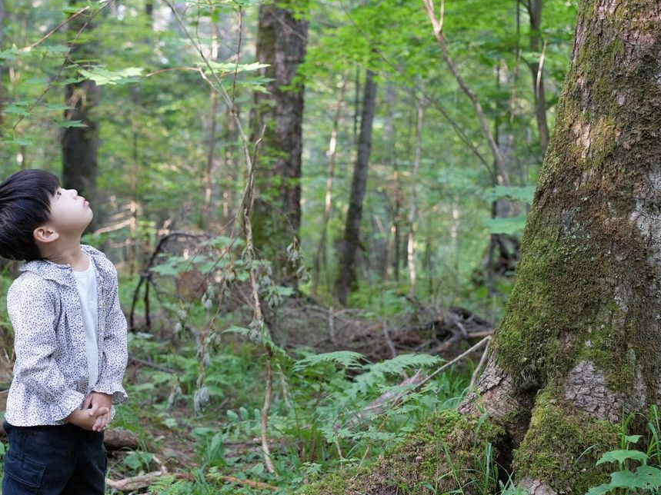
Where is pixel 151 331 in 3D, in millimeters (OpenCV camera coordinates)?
(-1842, 869, 6621)

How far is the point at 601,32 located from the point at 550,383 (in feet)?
5.03

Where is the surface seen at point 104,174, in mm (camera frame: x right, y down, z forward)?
(-4999, -1623, 14183)

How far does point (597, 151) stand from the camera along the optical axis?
2810mm

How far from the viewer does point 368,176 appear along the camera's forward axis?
1267 cm

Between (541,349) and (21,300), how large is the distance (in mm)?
2136

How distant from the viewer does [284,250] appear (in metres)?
6.90

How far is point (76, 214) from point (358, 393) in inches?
93.2

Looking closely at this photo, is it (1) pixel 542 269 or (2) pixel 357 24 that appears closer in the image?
(1) pixel 542 269

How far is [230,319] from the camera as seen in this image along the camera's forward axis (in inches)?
285

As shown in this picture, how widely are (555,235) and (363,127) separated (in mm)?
8402

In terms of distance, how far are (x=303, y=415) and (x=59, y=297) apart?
91.8 inches

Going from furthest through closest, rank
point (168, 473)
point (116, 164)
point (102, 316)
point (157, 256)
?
point (116, 164), point (157, 256), point (168, 473), point (102, 316)

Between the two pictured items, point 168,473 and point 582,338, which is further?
point 168,473

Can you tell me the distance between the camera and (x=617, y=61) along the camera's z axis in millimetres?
2800

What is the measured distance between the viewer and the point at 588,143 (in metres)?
2.85

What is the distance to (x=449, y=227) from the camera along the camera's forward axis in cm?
1945

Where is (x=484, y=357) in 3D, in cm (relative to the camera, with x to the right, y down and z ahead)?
(78, 56, 332)

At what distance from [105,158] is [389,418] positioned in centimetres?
1410

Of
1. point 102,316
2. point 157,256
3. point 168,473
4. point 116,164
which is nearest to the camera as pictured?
point 102,316

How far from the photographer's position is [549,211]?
117 inches

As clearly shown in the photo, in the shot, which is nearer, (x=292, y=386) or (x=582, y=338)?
(x=582, y=338)

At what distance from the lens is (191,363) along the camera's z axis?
549 centimetres
